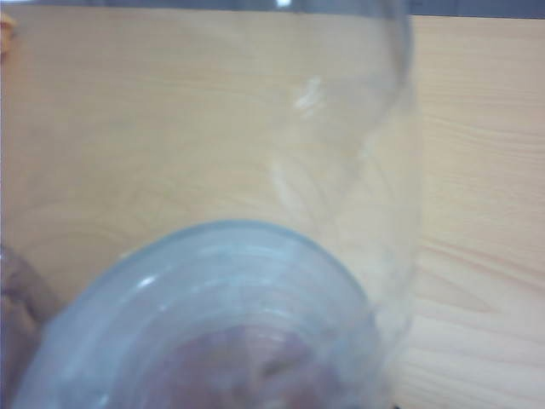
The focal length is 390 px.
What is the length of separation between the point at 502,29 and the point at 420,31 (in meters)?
0.078

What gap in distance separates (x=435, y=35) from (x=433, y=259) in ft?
0.912

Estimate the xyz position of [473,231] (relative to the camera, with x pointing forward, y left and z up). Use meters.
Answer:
(0.227, -0.114, -0.016)

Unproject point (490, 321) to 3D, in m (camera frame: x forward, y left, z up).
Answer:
(0.189, -0.104, -0.058)

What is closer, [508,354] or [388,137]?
[508,354]

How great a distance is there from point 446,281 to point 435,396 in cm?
6.0

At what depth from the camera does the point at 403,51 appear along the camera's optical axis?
381mm

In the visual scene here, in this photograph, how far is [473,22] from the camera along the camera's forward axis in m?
0.402

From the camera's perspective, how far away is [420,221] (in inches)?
9.34

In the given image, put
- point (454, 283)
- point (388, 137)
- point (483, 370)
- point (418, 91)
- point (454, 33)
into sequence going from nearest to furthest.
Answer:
point (483, 370) → point (454, 283) → point (388, 137) → point (418, 91) → point (454, 33)

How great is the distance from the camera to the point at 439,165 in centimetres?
26.7

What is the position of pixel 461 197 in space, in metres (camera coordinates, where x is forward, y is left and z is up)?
(0.246, -0.117, 0.004)

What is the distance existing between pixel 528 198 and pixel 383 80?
0.540 feet

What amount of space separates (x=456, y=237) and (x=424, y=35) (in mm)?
261

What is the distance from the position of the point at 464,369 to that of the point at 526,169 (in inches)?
5.80

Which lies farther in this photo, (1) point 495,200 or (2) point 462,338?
(1) point 495,200

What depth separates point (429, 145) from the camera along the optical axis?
283 mm

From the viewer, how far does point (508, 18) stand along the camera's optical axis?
398mm

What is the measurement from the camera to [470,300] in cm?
19.9

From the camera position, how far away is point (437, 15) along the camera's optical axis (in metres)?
0.425

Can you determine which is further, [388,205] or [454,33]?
[454,33]

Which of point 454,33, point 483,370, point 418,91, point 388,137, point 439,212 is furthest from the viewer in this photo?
point 454,33

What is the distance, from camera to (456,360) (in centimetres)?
17.9
